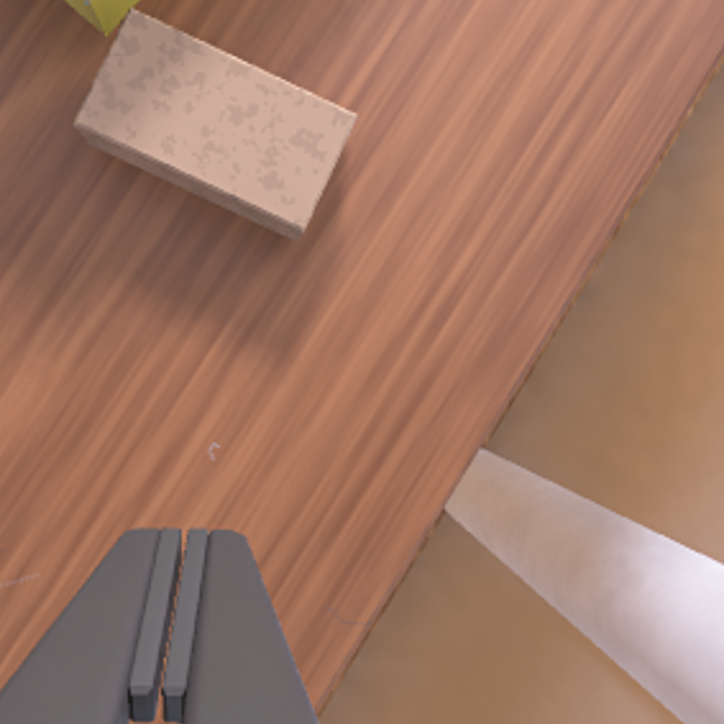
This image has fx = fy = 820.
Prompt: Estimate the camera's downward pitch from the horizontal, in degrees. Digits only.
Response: 82

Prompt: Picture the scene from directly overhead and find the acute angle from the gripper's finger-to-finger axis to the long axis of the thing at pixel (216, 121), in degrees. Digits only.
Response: 23

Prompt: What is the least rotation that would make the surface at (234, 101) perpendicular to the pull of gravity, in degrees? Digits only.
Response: 0

